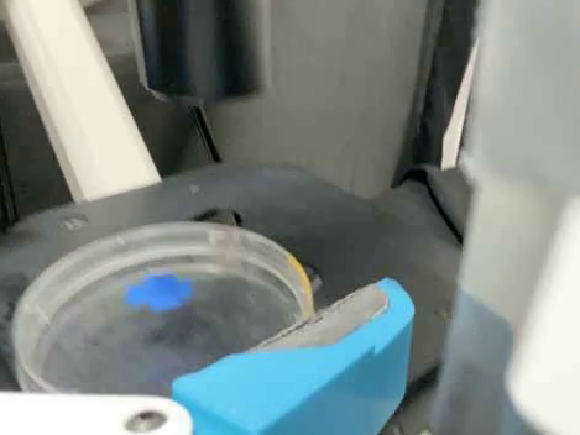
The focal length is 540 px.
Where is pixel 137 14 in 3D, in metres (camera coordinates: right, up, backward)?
(-0.054, 0.073, -0.199)

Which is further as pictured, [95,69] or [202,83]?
[95,69]

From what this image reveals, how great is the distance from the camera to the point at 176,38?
0.638 feet

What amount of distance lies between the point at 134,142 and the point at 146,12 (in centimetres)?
15.9

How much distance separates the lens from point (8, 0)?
339 mm

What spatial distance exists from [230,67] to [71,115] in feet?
0.555

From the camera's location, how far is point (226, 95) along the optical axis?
204 millimetres

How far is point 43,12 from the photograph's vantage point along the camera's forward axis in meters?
0.338

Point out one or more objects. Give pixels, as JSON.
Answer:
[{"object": "petri dish", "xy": [141, 334]}]

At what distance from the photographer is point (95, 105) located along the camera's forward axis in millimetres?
338

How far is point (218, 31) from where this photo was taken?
19.3 centimetres

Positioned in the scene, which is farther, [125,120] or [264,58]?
[125,120]

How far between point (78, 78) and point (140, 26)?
0.510 feet

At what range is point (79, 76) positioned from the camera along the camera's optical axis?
33.8 centimetres

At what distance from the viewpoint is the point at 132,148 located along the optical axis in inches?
13.49

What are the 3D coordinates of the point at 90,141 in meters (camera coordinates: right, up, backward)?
(-0.118, 0.045, -0.331)

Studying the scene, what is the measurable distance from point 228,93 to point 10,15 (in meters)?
0.215
